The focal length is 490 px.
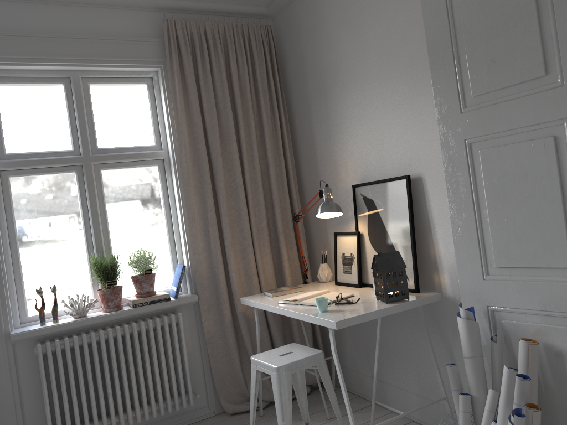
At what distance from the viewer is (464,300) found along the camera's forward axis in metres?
2.18

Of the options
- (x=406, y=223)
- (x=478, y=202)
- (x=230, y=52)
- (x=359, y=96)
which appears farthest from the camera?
(x=230, y=52)

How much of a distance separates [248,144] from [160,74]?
0.74 meters

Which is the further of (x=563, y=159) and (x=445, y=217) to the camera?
(x=445, y=217)

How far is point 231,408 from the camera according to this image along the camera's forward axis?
3226mm

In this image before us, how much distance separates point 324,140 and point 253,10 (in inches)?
44.5

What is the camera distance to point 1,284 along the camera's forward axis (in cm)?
276

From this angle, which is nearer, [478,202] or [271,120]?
[478,202]

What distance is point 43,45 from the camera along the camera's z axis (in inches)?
115

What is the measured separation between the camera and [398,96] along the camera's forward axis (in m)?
2.62

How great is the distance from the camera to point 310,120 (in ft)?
11.2

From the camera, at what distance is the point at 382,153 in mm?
2787

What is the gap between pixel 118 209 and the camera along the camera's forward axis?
3210mm

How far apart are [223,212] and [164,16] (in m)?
1.35

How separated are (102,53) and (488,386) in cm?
284

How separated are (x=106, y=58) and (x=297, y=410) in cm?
255

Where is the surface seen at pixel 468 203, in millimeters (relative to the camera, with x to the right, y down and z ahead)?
(798, -30, 2114)

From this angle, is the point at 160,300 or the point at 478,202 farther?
the point at 160,300

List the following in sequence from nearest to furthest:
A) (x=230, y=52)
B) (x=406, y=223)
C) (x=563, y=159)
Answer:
(x=563, y=159) < (x=406, y=223) < (x=230, y=52)

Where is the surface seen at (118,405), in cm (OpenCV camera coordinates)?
(-97, 115, 290)

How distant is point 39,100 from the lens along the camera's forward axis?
3032 mm

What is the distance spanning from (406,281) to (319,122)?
4.47 feet

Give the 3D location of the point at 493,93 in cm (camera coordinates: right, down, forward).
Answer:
(85, -47, 198)
